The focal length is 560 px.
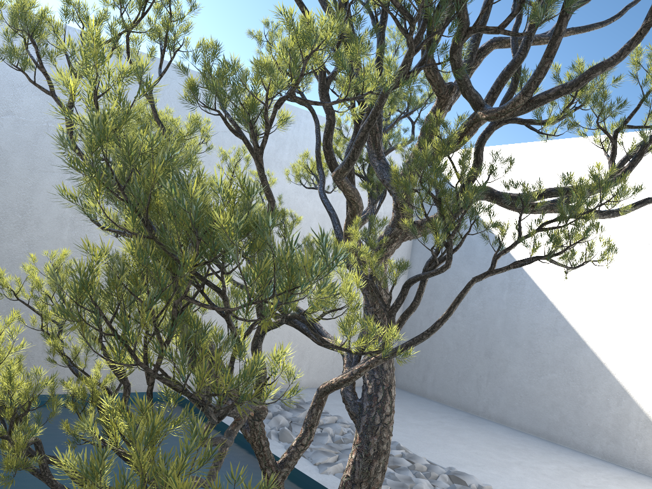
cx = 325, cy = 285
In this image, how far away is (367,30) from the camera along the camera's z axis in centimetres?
178

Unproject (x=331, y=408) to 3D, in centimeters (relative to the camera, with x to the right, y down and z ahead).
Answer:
(5, 112, 513)

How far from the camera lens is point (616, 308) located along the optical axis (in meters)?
4.71

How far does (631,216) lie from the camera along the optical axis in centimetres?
469

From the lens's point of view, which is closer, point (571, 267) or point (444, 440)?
point (571, 267)

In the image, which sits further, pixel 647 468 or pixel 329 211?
pixel 647 468

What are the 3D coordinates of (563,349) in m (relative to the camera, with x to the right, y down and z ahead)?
(2.13, 0.58, 5.04)

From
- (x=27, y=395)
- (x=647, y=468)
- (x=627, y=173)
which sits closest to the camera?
(x=27, y=395)

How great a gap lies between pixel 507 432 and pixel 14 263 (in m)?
4.33

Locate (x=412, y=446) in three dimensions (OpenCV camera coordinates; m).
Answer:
(0.66, 1.23, 4.30)

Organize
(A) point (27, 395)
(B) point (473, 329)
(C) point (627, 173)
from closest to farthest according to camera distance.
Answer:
(A) point (27, 395)
(C) point (627, 173)
(B) point (473, 329)

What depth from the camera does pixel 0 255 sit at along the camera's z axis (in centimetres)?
402

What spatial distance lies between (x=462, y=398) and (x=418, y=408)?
0.53 meters

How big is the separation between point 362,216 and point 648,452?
3.36 meters

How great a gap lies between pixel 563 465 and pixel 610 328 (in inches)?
48.6

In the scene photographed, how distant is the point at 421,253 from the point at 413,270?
0.74 feet

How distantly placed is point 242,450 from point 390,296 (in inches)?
94.7

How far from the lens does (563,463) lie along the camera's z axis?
14.5 feet

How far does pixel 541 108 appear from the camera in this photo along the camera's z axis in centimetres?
180

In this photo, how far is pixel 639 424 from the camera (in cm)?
449

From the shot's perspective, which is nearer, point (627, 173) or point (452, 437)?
point (627, 173)

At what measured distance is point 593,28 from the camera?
2127 mm

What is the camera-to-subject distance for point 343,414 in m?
4.99
